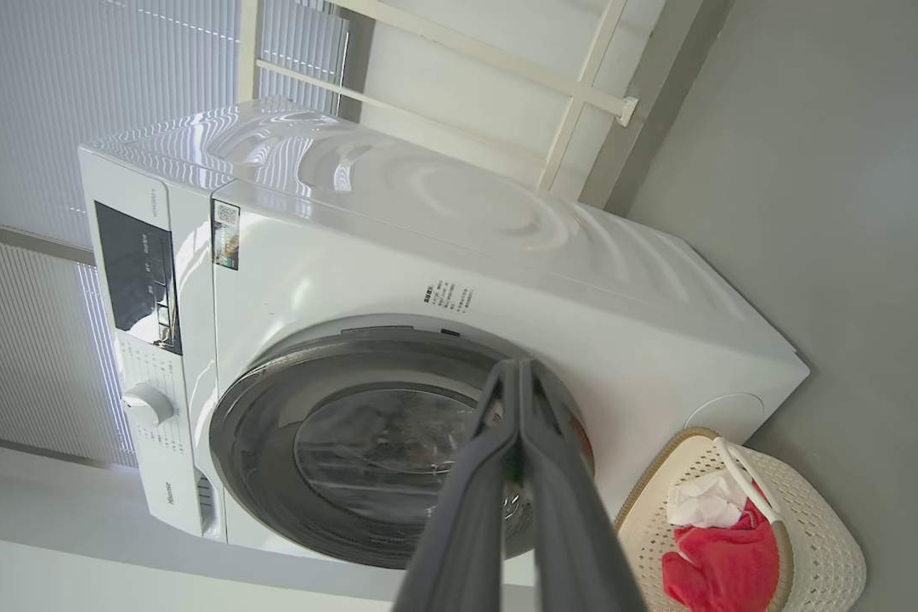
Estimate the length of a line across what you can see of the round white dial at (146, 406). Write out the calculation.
Physical span ≈ 5.2 cm
Endpoints: (133, 386), (158, 423)
Span in the image = sqrt((158 - 133)^2 + (423 - 386)^2) = 45 px
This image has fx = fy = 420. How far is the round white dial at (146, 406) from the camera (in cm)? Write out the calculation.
Depth = focal length * physical span / span in the image = 420 * 5.2 / 45 = 48.5 cm
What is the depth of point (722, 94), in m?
0.904
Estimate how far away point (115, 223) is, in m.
0.396
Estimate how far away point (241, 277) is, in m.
0.409
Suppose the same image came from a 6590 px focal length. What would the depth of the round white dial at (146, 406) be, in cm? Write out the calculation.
Depth = focal length * physical span / span in the image = 6590 * 5.2 / 45 = 761.5 cm
